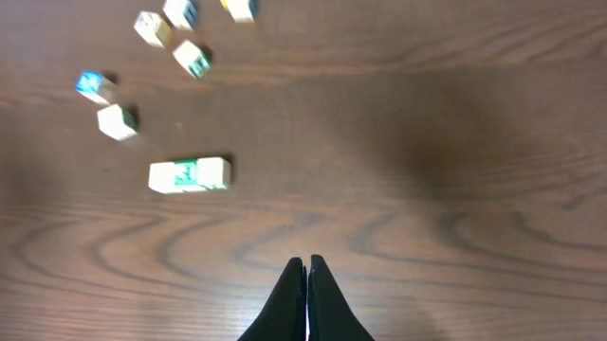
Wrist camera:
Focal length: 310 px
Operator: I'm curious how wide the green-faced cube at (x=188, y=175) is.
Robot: about 3.7cm
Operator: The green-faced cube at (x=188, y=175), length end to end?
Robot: about 9.7cm
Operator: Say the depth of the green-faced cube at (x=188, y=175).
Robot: about 36.2cm
